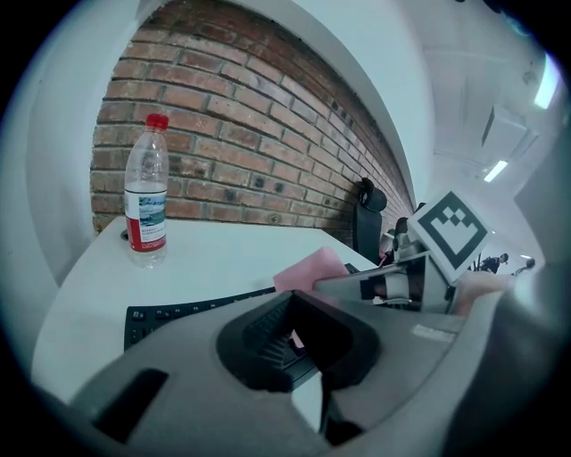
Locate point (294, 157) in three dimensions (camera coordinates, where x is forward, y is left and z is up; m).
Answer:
(0.457, -0.021, 0.254)

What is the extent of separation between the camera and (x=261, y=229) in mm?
461

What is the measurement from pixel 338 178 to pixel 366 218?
0.262 metres

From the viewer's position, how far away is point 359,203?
61.2cm

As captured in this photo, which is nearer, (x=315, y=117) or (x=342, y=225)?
(x=315, y=117)

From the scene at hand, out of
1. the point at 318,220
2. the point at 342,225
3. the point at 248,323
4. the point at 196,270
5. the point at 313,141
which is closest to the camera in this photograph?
the point at 248,323

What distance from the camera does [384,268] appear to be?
106 millimetres

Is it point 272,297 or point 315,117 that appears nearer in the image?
point 272,297

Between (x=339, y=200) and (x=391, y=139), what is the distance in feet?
1.819

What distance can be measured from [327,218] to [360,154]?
0.415 m

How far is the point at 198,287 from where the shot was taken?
17.6cm

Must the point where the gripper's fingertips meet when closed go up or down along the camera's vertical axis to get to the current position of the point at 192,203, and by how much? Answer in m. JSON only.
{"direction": "up", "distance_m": 0.123}

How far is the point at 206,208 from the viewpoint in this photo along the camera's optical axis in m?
0.365

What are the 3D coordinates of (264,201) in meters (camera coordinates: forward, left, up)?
(0.466, 0.086, 0.092)

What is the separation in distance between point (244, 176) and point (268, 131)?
15.9 cm

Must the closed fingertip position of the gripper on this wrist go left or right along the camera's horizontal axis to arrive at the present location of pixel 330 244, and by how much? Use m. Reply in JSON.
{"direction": "right", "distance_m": 0.163}

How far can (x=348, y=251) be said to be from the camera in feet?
1.709

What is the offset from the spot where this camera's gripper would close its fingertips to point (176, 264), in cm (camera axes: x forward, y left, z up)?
(8.5, 20.9, -1.3)

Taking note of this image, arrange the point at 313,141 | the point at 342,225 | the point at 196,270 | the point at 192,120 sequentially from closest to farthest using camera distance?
the point at 196,270, the point at 192,120, the point at 313,141, the point at 342,225

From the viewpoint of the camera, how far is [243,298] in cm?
15.8

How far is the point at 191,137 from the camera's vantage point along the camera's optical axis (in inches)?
10.33

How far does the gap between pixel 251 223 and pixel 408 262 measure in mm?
452

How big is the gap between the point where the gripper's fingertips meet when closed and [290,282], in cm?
7.4

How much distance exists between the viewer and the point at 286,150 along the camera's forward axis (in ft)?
1.401

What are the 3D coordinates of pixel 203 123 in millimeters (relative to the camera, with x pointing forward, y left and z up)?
(264, 221, 270)

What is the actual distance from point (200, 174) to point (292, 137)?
0.320m

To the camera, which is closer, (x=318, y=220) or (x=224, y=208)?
(x=224, y=208)
